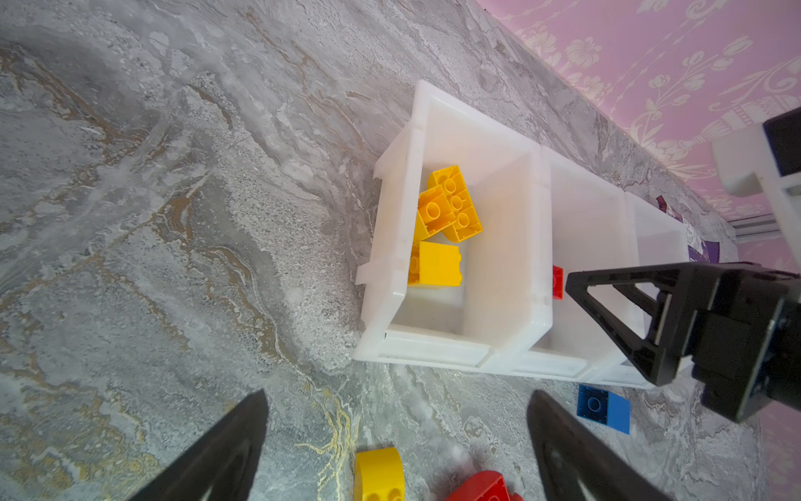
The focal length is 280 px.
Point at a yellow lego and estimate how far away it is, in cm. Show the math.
Location: (379, 466)
Endpoints: (354, 474), (403, 474)
Size in pixels = 403 - 354 = 49 px
Actual size ≈ 3.5 cm
Depth = focal length * actual size / size in pixels = 280 * 3.5 / 49 = 20.0 cm
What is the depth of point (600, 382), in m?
0.286
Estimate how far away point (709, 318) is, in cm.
14.4
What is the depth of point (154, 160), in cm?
18.7
